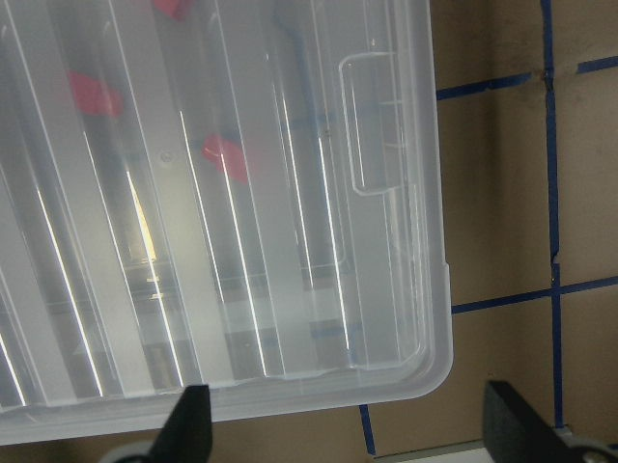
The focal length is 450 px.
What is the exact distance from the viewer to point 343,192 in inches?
11.49

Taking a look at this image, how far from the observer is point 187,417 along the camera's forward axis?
0.404 ft

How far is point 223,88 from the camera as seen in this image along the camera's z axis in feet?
0.889

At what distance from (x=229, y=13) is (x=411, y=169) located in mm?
143

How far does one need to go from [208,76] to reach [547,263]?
422 millimetres

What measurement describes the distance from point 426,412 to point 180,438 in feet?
1.660

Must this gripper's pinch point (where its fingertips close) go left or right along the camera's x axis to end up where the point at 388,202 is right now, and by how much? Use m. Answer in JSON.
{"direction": "right", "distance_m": 0.037}

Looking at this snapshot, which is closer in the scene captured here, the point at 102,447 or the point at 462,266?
the point at 462,266

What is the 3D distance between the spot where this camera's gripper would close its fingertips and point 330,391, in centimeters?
17.5

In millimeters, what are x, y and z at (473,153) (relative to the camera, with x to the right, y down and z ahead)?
(166, -78, 466)

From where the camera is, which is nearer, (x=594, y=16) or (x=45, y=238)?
(x=45, y=238)

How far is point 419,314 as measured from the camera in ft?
1.026

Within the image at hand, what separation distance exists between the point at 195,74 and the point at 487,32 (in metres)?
0.307

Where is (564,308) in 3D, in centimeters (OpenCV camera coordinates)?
(29.0, 9.3, 51.8)

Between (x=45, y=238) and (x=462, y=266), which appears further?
(x=462, y=266)

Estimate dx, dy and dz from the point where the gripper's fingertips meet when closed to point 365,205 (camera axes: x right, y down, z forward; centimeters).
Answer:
(2.2, -7.5, 13.1)

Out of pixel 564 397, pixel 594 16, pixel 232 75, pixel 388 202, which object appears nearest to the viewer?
pixel 232 75

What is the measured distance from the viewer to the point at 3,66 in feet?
0.870

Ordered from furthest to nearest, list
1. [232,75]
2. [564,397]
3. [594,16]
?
[564,397], [594,16], [232,75]

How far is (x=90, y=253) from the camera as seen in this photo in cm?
29.9

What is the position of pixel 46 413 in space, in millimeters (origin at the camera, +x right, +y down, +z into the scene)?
(-197, 136, 326)

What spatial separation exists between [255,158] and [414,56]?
4.52 inches

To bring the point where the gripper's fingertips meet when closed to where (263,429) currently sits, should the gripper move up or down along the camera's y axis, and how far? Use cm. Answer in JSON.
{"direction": "down", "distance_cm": 19.3}

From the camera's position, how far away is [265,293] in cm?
30.8

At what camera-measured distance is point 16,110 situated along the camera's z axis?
0.273 meters

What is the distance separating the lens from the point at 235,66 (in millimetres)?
268

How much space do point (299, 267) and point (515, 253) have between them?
304 mm
